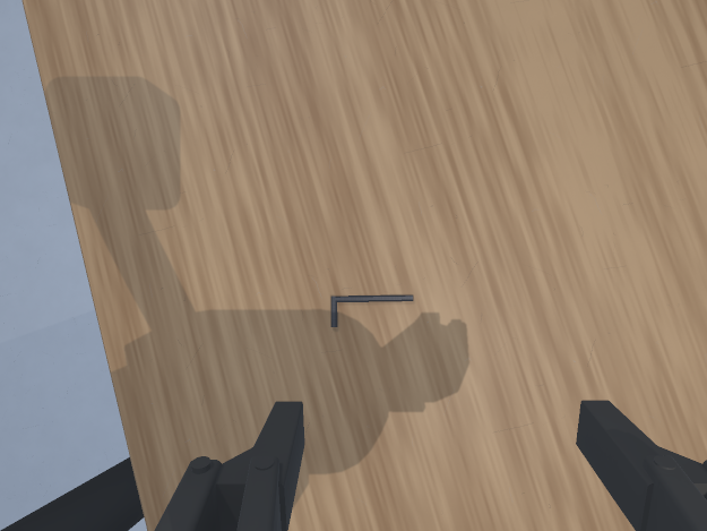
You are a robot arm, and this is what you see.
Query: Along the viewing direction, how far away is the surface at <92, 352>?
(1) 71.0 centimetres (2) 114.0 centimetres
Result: (2)
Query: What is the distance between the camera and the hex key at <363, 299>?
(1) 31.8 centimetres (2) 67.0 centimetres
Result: (1)
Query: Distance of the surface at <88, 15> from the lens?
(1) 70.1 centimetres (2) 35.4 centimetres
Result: (2)
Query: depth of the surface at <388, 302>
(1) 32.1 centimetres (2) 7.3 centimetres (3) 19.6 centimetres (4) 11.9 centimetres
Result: (1)
